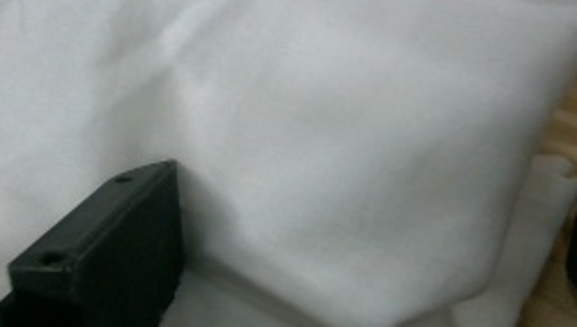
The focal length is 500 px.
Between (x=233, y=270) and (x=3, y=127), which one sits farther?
(x=3, y=127)

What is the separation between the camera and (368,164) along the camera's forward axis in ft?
0.290

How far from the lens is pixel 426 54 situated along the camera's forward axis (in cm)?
8.9

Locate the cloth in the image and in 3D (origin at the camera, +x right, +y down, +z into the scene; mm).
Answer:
[299, 67], at (3, -19, 100)

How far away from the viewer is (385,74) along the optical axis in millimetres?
91

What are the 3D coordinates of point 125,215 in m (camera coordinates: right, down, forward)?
(-0.025, 0.008, 0.080)

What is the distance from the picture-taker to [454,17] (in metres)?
0.088

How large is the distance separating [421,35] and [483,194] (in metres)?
0.031

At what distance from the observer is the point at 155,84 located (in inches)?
4.56

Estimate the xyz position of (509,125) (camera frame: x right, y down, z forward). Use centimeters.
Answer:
(3.7, -0.6, 8.1)

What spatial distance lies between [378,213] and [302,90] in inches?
1.13

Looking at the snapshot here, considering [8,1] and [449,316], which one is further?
[8,1]

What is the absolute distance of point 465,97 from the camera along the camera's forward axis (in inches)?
3.29

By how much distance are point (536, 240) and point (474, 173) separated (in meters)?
0.018

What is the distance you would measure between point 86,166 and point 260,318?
0.185 ft

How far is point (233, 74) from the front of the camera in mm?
106

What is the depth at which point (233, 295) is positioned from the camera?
0.096 metres
